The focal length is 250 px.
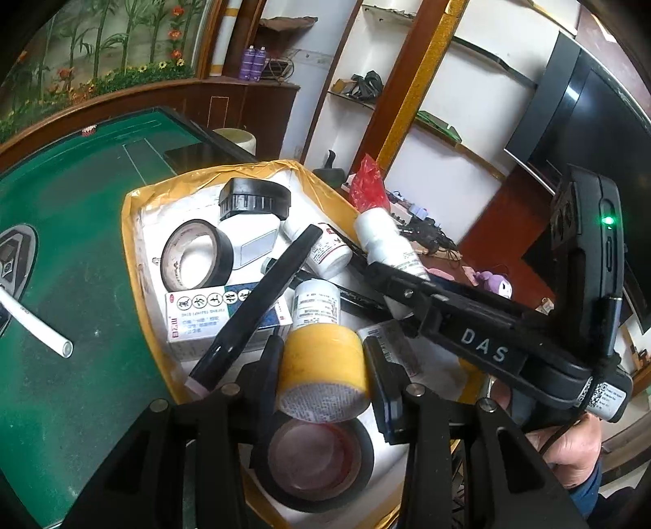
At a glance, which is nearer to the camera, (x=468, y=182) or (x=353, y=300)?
(x=353, y=300)

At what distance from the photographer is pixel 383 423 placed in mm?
68

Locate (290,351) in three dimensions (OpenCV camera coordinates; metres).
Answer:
(-0.013, 0.030, 0.096)

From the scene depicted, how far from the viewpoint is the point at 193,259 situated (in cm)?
18.1

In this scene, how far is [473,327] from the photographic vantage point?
3.16 inches

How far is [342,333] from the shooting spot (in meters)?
0.10

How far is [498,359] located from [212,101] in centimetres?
149.3

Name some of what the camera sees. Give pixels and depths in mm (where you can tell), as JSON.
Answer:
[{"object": "black tape roll", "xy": [313, 460], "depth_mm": 102}, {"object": "white tube", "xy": [37, 330]}, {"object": "gold-rimmed box", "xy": [132, 244], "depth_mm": 136}, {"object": "long black pen", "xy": [256, 309], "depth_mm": 133}, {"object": "green bench", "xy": [61, 285]}, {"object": "printed carton", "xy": [199, 322], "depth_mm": 129}]

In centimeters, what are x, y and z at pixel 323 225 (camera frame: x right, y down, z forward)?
(0.0, -4.2, 21.0)

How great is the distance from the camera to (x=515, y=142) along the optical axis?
640 millimetres

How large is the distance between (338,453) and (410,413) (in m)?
0.07

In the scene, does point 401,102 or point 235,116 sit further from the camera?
point 235,116

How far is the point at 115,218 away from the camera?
0.20m

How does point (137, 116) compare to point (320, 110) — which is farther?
point (320, 110)

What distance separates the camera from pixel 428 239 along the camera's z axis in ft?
3.36

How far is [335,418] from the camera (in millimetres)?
91

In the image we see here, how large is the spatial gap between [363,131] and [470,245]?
0.80 meters

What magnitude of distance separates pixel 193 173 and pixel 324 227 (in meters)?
0.14
